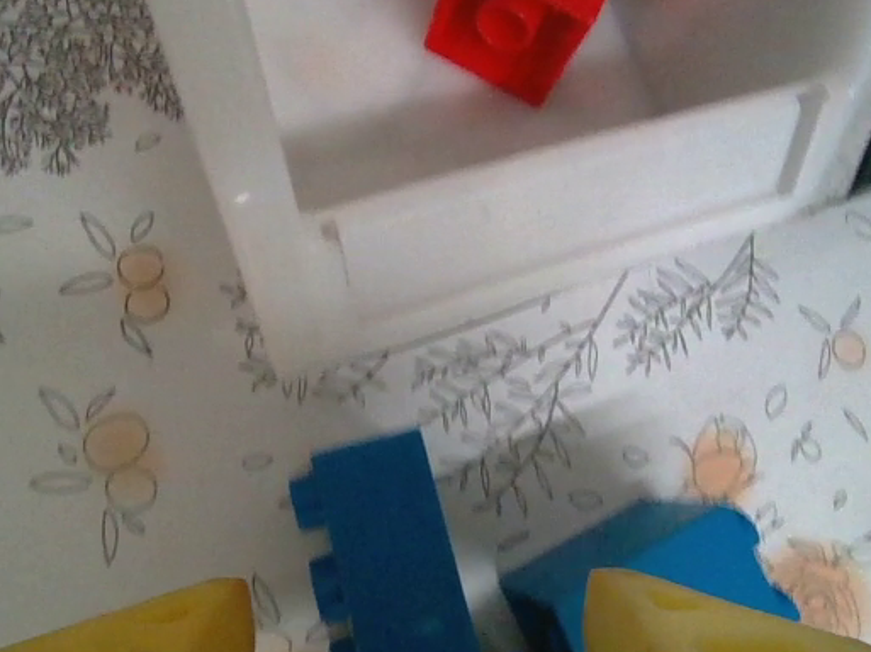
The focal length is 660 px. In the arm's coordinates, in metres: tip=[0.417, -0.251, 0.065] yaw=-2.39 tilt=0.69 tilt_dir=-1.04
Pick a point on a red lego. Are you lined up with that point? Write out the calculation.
Red lego: at (511, 21)
Where the gripper would land if lowered vertically: (403, 596)
Offset right in the image: about 0.026 m
Offset up in the image: about 0.115 m
Image right, in the arm's axes = (cos(yaw), sin(yaw)) = (cos(-2.39), sin(-2.39)) = (-0.731, -0.683)
Image up, in the arm's axes = (-sin(yaw), cos(yaw)) = (0.683, -0.731)
Move = offset right * image right + offset up * image up = 0.026 * (-0.731, -0.683) + 0.115 * (0.683, -0.731) = (0.060, -0.102) m
Target = tip + move = (0.417, -0.251) + (0.060, -0.102) = (0.477, -0.353) m
Length of the move = sqrt(0.060^2 + (-0.102)^2) = 0.118 m
Lined up (within 0.02 m)? 0.118 >= 0.02, so no
